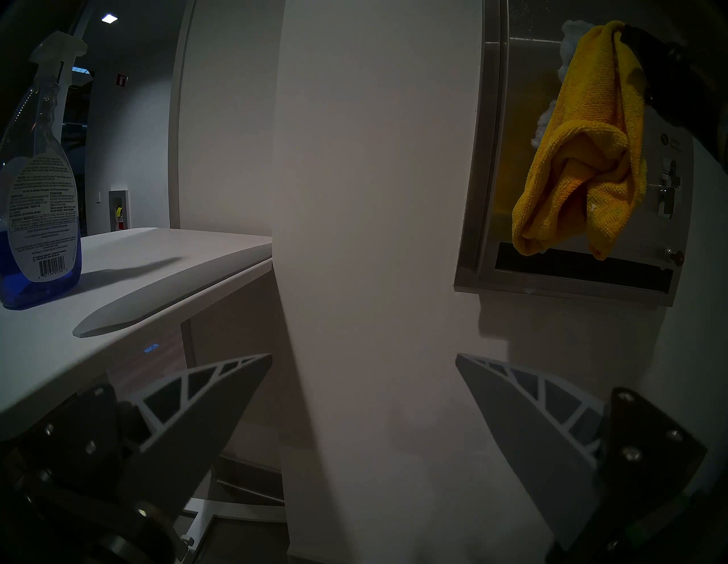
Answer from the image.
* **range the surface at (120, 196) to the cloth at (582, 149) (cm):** 373.3
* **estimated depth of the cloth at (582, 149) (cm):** 17.5
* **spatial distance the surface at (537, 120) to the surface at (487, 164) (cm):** 7.5
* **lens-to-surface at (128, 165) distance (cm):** 241.9
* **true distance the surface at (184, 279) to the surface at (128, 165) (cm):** 333.3
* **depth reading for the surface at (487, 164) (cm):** 32.7
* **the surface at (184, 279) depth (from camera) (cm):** 26.4
